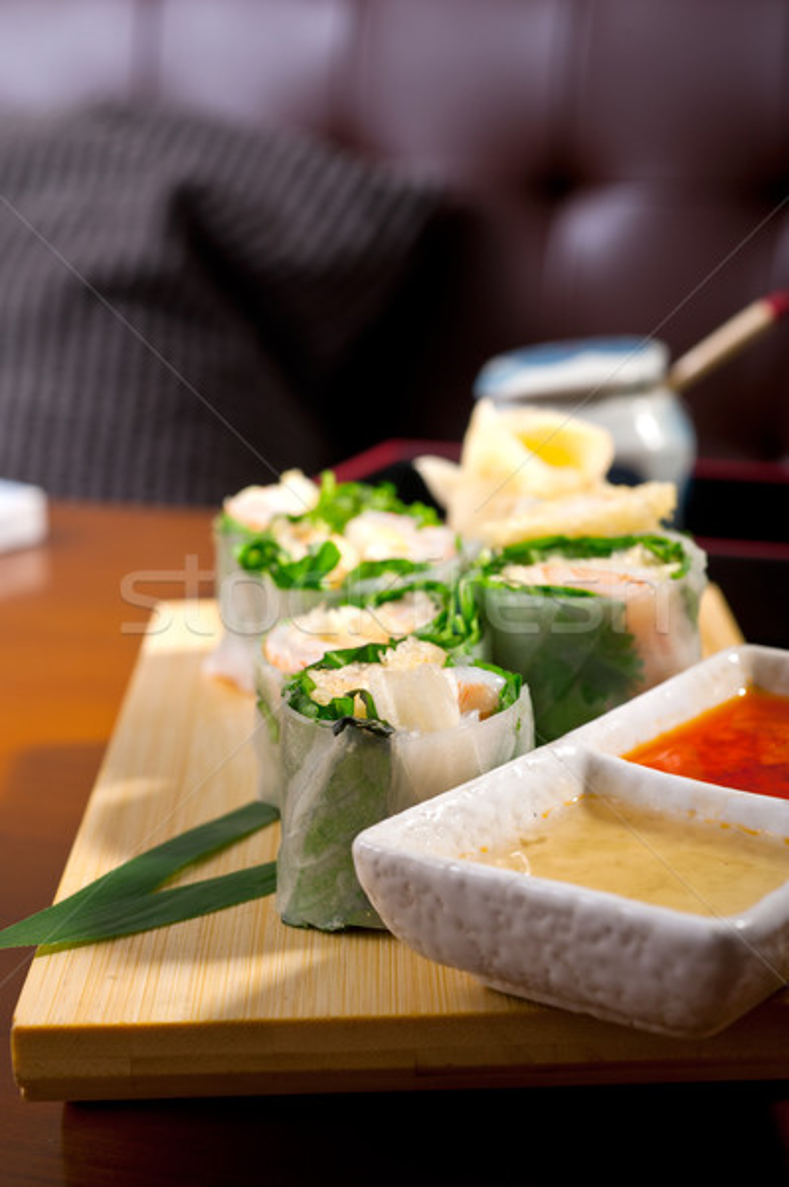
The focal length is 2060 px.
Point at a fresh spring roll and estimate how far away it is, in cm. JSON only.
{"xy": [380, 758], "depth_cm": 35.5}
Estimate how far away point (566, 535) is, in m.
0.461
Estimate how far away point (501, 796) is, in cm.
34.1
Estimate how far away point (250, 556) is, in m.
0.476
